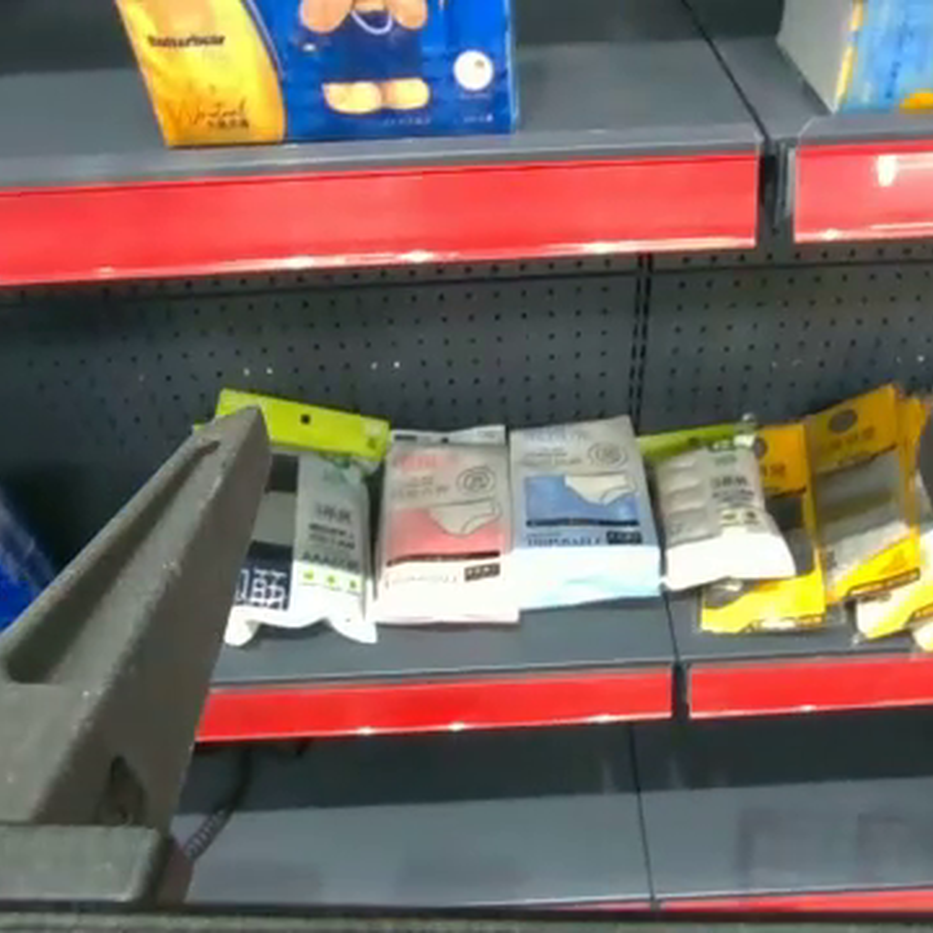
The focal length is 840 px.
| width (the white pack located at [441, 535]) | 113mm |
